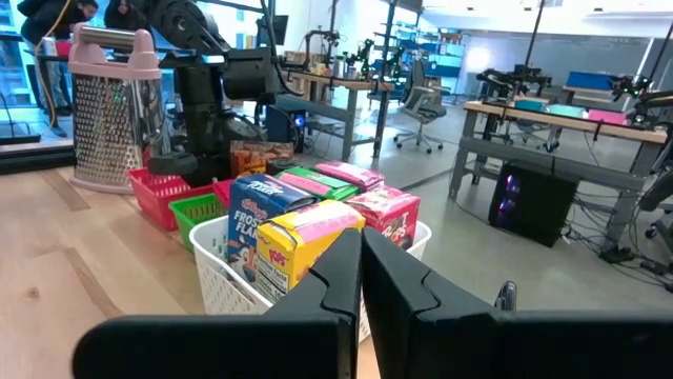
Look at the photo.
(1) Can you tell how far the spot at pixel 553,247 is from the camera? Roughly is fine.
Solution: 191 cm or so.
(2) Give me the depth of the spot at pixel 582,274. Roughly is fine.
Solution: Somewhere near 168 cm.
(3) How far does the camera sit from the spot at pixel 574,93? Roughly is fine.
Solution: Around 305 cm.
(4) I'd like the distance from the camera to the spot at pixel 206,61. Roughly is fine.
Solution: Estimated at 44 cm.
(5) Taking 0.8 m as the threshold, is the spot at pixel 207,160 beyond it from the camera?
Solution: No
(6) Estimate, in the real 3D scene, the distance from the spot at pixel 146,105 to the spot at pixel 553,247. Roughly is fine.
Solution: They're about 211 cm apart.
